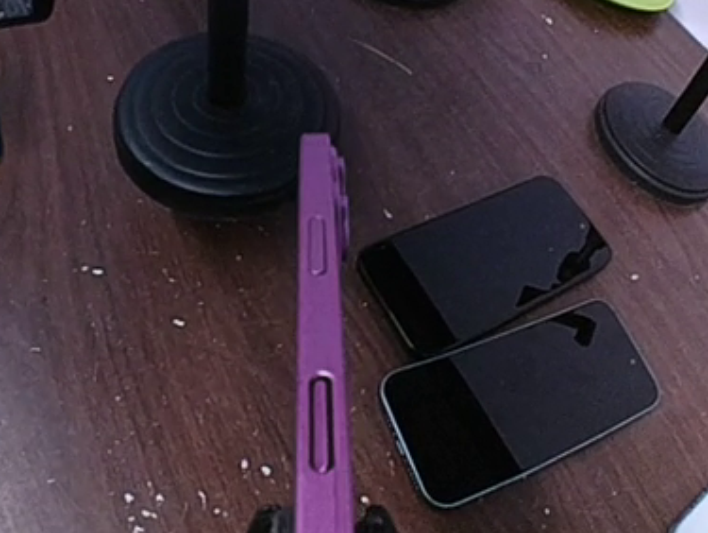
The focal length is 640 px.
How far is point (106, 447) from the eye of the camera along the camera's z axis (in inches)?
10.33

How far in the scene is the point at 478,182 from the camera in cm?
38.7

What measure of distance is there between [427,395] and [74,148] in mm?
238

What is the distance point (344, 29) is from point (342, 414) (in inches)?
15.79

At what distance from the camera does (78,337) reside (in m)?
0.286

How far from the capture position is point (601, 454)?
307mm

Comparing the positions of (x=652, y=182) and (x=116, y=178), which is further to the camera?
(x=652, y=182)

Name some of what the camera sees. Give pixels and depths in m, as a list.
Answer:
- dark phone [484, 254]: 0.351 m
- purple phone [323, 307]: 0.108 m
- phone stand [225, 118]: 0.287 m

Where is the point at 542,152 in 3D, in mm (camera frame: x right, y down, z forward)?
(127, -74, 413)

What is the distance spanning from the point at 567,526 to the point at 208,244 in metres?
0.230

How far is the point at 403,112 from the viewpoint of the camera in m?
0.407

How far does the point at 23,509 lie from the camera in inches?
9.40

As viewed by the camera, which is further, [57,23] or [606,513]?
[57,23]

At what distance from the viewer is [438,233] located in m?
0.354

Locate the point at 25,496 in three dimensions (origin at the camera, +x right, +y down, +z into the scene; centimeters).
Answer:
(-14.0, 10.4, 24.2)

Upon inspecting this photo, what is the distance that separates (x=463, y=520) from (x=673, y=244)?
236 mm

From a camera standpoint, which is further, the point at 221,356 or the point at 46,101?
the point at 46,101

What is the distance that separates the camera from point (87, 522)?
0.799 ft
